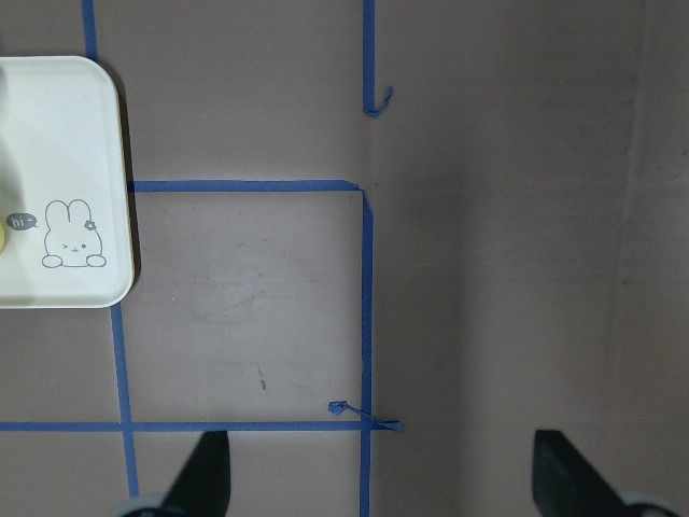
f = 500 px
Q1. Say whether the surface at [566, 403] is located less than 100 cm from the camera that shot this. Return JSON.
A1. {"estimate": true}

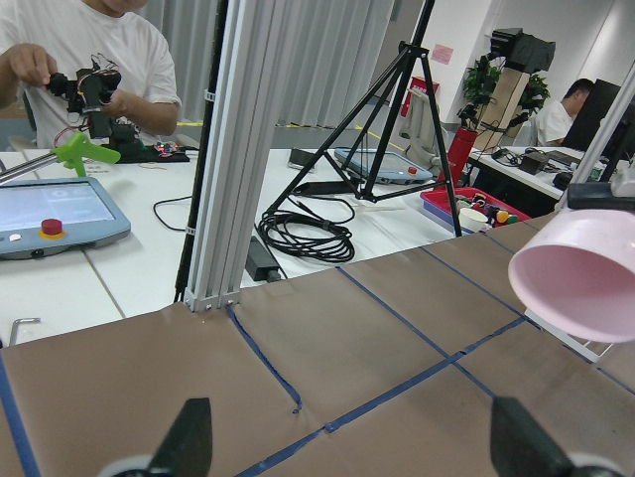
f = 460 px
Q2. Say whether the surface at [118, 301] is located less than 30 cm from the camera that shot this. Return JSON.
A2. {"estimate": false}

